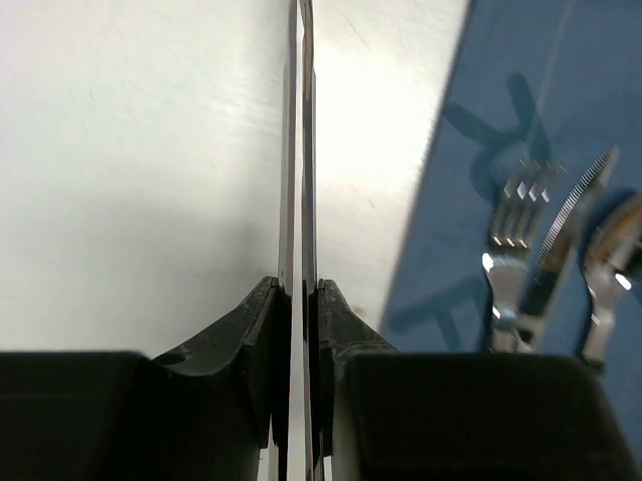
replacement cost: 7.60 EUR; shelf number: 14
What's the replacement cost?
The replacement cost is 7.60 EUR.

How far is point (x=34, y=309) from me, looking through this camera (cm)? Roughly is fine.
20

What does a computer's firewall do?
A firewall filters network traffic to block unwanted connections.

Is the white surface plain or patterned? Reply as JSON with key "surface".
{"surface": "plain"}

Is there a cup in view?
No, there is no cup in view.

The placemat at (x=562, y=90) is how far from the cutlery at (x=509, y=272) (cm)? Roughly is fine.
9

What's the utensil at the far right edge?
A metal spoon.

